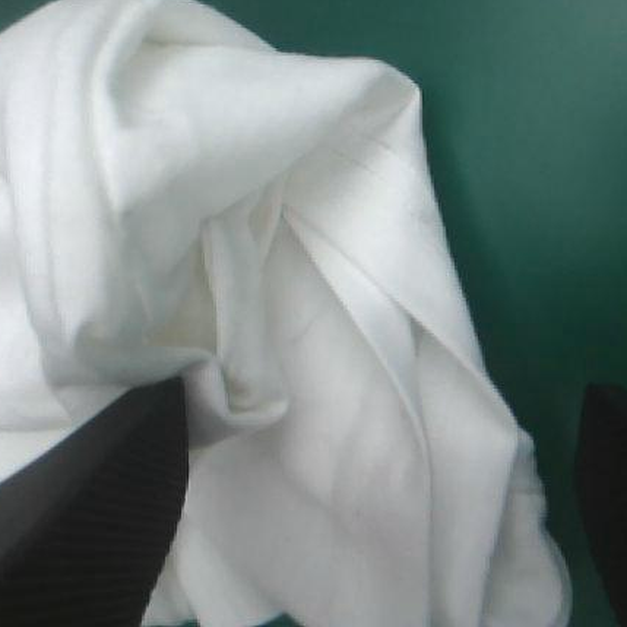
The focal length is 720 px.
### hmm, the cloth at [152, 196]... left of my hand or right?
left

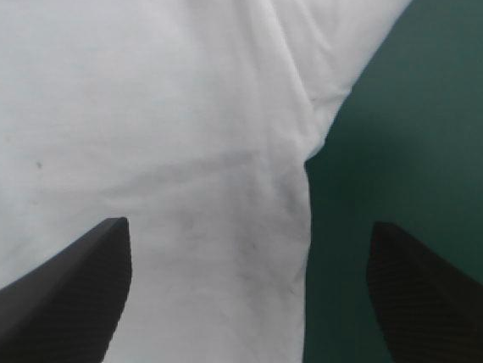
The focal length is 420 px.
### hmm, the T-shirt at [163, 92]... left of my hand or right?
left

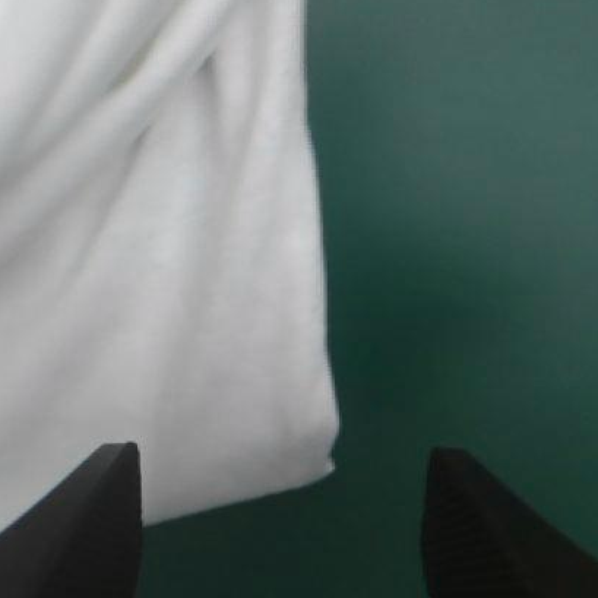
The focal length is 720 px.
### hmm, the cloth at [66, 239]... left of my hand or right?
left

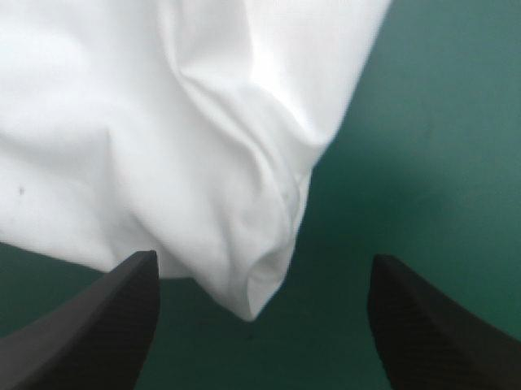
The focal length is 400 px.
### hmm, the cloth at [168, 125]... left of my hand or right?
left

